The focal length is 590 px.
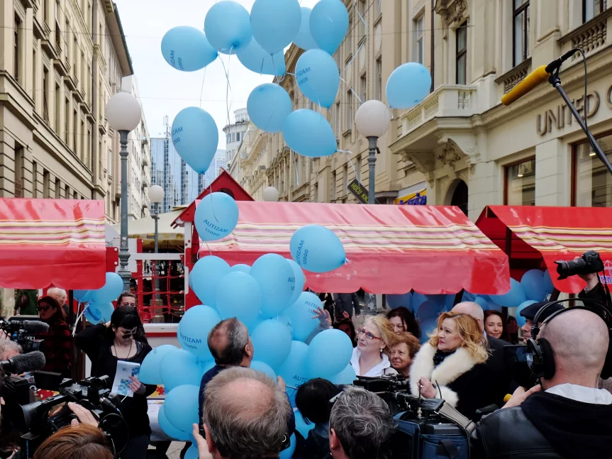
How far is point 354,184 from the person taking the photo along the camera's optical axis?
9499 millimetres

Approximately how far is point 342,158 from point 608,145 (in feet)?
52.6

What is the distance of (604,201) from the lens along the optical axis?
33.2 ft

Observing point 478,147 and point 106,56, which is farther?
point 106,56

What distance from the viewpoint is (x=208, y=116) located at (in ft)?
15.7

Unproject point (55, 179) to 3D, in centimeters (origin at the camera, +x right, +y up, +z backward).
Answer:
(-961, 193, -2295)

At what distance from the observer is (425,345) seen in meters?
3.95

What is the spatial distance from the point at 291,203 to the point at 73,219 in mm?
2497

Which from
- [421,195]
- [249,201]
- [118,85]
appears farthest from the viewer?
[118,85]

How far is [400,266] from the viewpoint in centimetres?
644

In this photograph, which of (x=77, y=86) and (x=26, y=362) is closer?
(x=26, y=362)

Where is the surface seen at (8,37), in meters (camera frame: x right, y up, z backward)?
(-7.58, 4.89, -15.23)

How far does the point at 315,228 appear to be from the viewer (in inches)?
182

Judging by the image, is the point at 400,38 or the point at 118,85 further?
the point at 118,85

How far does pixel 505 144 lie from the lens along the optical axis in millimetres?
12957

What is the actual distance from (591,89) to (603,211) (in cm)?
389

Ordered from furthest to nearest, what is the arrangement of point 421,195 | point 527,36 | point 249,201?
point 421,195
point 527,36
point 249,201

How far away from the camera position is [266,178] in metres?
47.3

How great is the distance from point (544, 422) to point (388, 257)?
4.54 meters

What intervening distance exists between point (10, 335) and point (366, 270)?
3.53 meters

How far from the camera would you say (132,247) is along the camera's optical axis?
468 inches

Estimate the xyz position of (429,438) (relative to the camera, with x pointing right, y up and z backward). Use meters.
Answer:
(0.43, -0.73, -2.06)

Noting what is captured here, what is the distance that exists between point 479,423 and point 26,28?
18684 mm
